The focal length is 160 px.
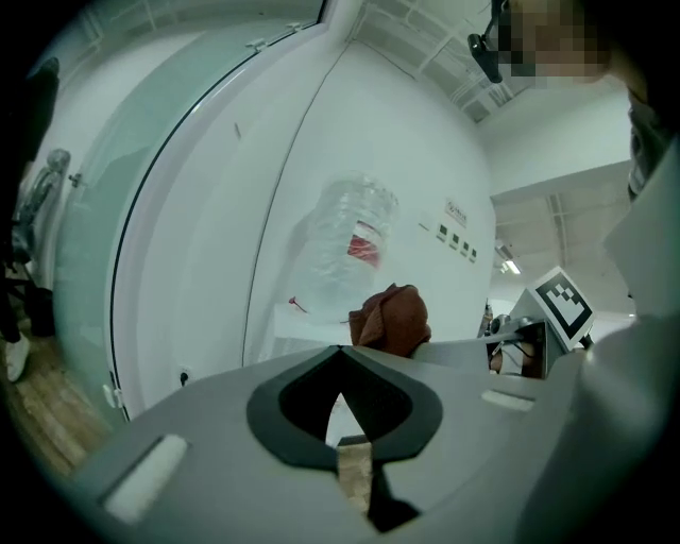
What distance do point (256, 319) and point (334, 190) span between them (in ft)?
1.737

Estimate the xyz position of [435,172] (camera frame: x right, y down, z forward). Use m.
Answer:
(0.600, -0.609, 0.828)

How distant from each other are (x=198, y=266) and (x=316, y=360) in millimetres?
662

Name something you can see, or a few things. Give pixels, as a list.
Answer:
- cloth (392,319)

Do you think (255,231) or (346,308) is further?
(255,231)

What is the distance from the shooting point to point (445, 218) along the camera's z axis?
0.852 meters

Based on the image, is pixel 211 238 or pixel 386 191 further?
pixel 211 238

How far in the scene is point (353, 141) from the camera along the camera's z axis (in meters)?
0.661

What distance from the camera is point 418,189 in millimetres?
781

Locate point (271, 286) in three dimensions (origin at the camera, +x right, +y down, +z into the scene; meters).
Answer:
(-0.254, 0.062, 0.575)

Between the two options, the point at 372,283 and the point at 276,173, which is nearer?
the point at 372,283

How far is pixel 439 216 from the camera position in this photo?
0.834 metres

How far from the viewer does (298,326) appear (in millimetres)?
374

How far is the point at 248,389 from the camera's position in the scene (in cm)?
5.3

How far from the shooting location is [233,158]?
0.505 metres

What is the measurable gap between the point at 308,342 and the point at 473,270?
121.2 cm

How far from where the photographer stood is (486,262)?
1.018m

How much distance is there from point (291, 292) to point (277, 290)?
0.155m
